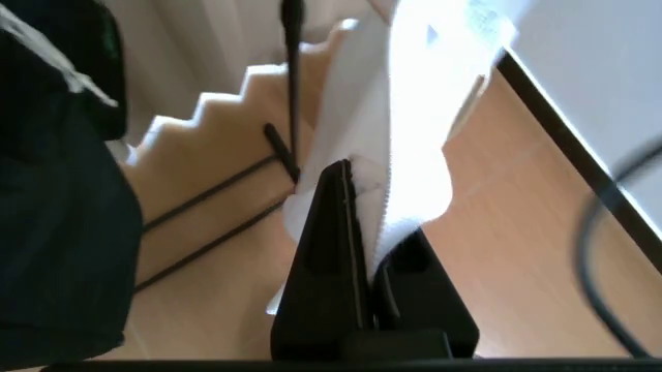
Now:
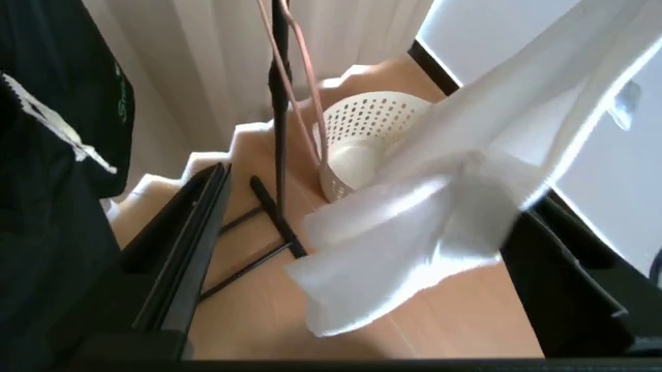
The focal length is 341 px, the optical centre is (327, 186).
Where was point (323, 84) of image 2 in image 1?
[342, 25]
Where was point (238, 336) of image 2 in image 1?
[250, 278]
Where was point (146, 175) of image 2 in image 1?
[157, 116]
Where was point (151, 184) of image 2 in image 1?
[163, 126]
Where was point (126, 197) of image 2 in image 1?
[142, 141]
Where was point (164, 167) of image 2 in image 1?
[176, 109]
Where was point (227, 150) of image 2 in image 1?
[238, 92]
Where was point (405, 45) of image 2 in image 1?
out of view
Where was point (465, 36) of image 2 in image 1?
out of view
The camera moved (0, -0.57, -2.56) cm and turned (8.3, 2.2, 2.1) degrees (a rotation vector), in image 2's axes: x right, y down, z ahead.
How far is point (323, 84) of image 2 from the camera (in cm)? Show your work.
Match in image 1: (342, 25)
Lens distortion: small
Corrected for the turn = (342, 25) rotated by (-8.3, -2.2, -2.1) degrees = (324, 82)
Shift in y = 82 - 84 = -2 px, too small to triangulate
Depth by eye: about 145.8 cm
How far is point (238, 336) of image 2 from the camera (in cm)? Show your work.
Match in image 1: (250, 278)
Lens distortion: small
Corrected for the turn = (250, 278) rotated by (-8.3, -2.2, -2.1) degrees = (236, 338)
Shift in x = 236 - 238 = -2 px, too small to triangulate
Depth by eye: about 110.7 cm
